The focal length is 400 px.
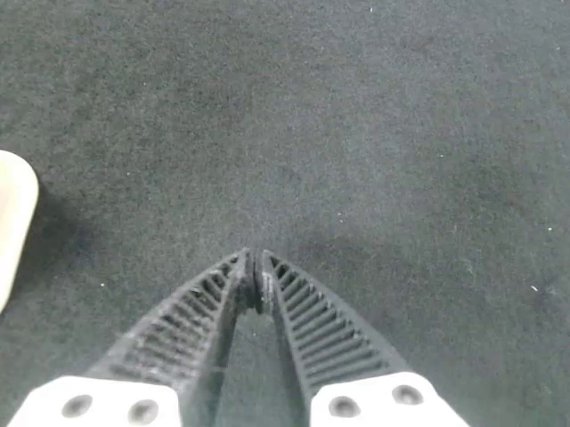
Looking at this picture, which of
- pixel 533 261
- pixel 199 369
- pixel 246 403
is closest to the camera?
pixel 199 369

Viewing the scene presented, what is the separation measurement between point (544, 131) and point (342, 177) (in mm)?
101

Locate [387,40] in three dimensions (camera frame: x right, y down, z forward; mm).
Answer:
(52, -81, 198)

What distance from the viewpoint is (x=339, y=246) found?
164 millimetres

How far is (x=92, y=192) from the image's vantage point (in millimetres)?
162

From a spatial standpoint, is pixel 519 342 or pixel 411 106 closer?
pixel 519 342

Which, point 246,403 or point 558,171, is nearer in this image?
point 246,403

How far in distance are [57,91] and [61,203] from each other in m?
0.051

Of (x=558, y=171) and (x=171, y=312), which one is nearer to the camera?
(x=171, y=312)

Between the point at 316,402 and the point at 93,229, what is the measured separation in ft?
0.385

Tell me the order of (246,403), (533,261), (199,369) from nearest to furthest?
(199,369), (246,403), (533,261)

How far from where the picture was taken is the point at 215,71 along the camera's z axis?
7.25 inches

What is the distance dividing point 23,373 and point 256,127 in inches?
4.99

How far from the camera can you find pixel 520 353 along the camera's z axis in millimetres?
158

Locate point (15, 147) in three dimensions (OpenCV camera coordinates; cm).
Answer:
(-10.8, -2.4, 16.5)

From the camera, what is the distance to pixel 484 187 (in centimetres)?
17.9

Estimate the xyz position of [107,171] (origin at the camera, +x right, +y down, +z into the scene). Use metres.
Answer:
(-0.070, -0.014, 0.165)

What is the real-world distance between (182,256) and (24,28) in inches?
5.08

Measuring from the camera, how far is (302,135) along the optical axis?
0.178 m

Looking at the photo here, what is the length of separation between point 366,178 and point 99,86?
12.3cm

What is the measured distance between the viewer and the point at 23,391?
5.44 inches

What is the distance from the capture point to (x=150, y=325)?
0.095 metres

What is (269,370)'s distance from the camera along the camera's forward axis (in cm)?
14.8
